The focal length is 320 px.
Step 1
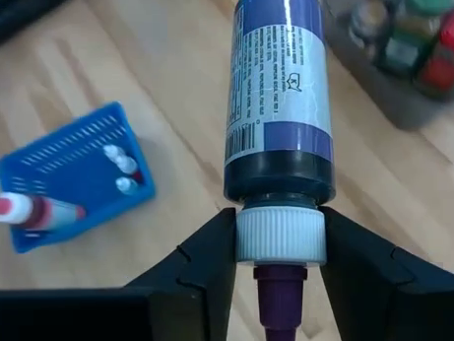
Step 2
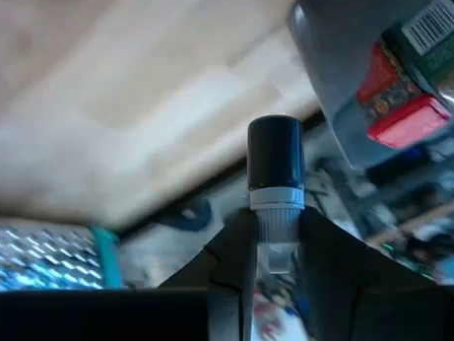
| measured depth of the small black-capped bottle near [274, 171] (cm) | 10 |
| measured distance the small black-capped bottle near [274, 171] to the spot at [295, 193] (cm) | 1 |
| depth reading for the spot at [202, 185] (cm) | 39 |
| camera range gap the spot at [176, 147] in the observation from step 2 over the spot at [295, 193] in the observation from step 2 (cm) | 21 |
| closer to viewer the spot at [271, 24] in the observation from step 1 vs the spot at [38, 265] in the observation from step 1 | spot at [271, 24] in the observation from step 1 |
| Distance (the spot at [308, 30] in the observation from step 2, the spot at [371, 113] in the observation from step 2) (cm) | 7 |
